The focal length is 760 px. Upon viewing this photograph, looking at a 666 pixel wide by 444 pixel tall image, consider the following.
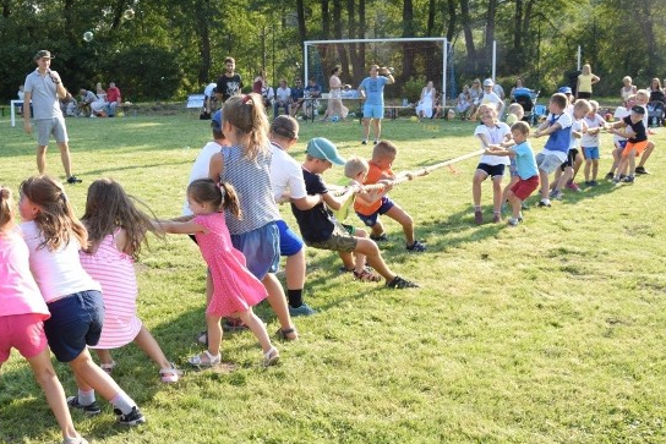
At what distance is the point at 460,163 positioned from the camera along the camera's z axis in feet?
45.4

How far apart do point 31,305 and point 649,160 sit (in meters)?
13.3

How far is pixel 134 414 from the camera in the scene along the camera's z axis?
154 inches

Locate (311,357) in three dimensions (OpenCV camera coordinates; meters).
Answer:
(-0.14, 0.87, 4.87)

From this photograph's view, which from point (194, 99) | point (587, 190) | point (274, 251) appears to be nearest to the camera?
point (274, 251)

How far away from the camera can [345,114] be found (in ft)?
88.7

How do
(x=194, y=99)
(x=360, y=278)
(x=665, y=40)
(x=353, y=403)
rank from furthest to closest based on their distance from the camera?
(x=665, y=40) > (x=194, y=99) > (x=360, y=278) > (x=353, y=403)

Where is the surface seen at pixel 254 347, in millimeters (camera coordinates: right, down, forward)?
(-530, 842, 5035)

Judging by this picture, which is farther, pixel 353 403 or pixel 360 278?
pixel 360 278

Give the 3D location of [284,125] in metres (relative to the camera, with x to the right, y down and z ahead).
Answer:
(-0.36, -0.71, 5.56)

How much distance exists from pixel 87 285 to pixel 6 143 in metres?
15.4

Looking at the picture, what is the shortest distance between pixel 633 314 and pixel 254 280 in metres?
2.89

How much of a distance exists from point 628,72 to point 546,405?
35889mm

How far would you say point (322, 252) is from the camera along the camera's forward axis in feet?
24.3

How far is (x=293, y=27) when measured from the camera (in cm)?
4863

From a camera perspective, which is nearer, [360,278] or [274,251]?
[274,251]

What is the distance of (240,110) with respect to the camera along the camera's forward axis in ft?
15.6

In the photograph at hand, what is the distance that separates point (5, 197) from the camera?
352cm

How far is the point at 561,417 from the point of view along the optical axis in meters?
4.11

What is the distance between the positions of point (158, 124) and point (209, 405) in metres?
21.7

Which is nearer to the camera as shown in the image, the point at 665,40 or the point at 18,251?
the point at 18,251

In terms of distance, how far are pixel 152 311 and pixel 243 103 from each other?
191 cm

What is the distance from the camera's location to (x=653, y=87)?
2457 centimetres
